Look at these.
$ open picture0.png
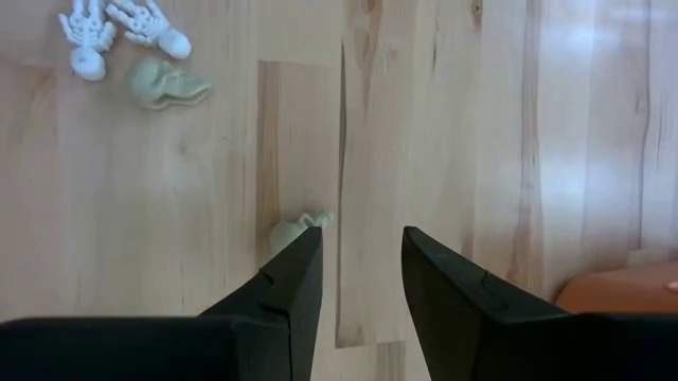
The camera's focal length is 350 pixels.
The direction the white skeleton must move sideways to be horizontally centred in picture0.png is right.
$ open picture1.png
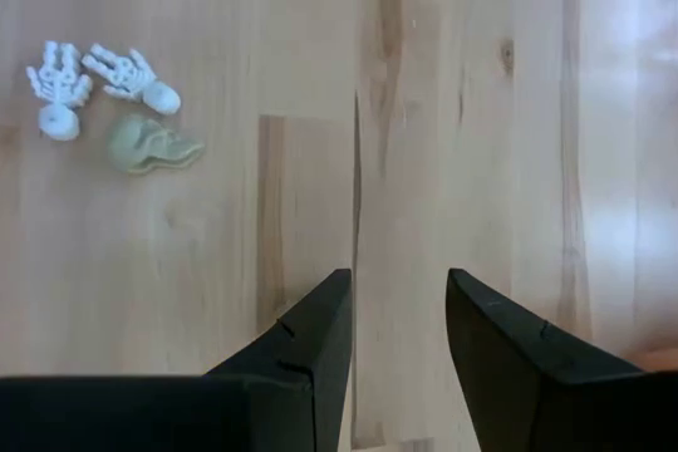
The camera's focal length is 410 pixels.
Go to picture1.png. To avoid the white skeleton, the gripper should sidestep right.
